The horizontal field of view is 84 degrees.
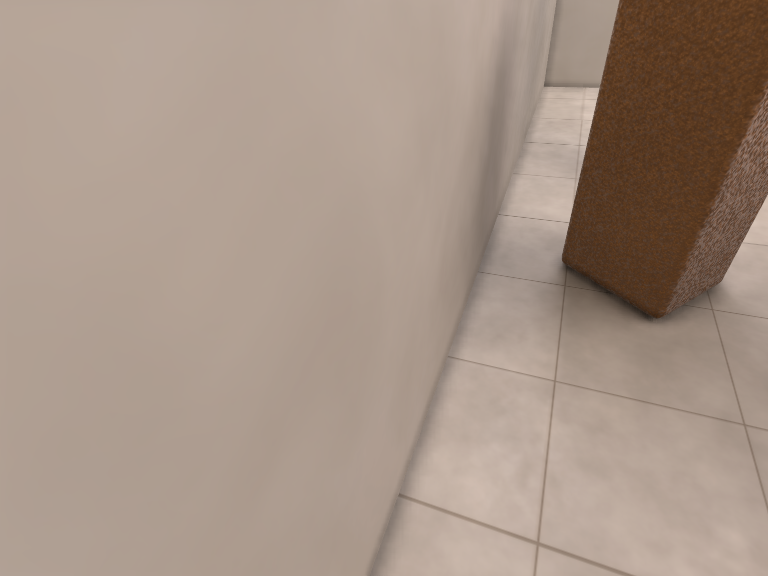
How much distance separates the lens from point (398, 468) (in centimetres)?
70.5

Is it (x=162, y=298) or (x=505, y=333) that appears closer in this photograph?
(x=162, y=298)

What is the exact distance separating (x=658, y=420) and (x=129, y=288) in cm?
92.4

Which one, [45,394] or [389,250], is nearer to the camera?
[45,394]

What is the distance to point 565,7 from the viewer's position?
2274 millimetres

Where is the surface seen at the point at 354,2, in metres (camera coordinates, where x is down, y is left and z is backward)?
(-0.205, 0.021, -0.309)

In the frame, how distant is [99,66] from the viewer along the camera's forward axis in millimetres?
151

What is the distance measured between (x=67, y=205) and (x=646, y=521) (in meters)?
0.844

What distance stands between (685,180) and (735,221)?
0.640 feet

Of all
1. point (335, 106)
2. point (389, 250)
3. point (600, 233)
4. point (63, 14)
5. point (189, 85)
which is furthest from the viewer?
point (600, 233)

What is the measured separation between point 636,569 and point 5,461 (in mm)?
780

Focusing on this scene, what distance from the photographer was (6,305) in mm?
137

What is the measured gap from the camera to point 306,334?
0.328m

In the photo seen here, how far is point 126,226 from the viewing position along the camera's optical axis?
0.563 ft

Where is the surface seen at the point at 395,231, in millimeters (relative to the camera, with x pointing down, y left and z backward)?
(-63, -13, -482)

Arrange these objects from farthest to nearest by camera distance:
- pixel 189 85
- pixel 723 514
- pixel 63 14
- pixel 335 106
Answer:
pixel 723 514
pixel 335 106
pixel 189 85
pixel 63 14

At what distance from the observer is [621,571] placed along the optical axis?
62.9 centimetres

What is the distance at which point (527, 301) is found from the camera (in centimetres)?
109.7

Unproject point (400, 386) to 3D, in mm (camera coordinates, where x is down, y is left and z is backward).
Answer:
(143, -24, -623)

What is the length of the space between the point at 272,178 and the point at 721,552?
824mm

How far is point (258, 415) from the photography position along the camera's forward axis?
0.286 meters

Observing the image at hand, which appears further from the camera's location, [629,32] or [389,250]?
[629,32]

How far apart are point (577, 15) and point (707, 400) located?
223.3 centimetres
